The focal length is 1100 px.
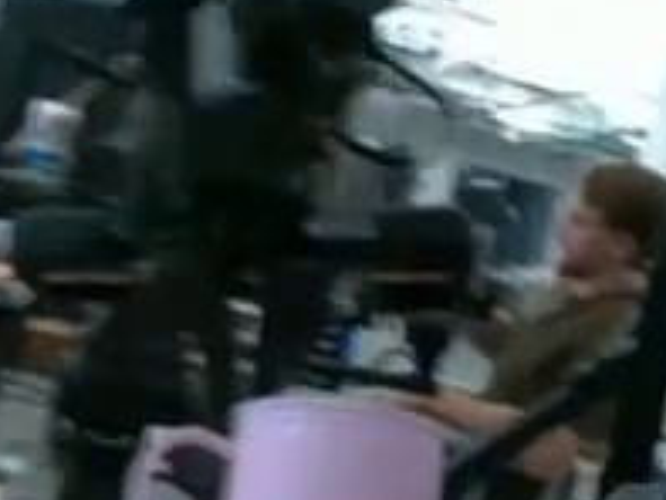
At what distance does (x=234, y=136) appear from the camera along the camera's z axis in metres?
0.442

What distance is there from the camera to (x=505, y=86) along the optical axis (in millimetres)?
4901

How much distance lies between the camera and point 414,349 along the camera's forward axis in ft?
6.634

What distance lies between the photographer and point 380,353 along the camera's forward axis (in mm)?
2073

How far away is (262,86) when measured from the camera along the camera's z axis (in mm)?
484

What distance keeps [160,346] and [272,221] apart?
0.924ft

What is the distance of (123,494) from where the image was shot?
30.44 inches

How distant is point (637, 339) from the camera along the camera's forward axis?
78.1cm

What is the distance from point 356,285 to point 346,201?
0.039 m

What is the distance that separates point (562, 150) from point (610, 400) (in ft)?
13.744

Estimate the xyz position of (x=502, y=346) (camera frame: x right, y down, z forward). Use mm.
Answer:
(334, 190, 2153)

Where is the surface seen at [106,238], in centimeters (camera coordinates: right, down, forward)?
(-9.0, -0.3, 49.0)

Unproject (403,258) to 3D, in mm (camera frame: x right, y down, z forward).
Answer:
(32, 4, 478)

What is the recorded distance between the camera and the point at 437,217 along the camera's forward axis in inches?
18.75

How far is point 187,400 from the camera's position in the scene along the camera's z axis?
75.5cm
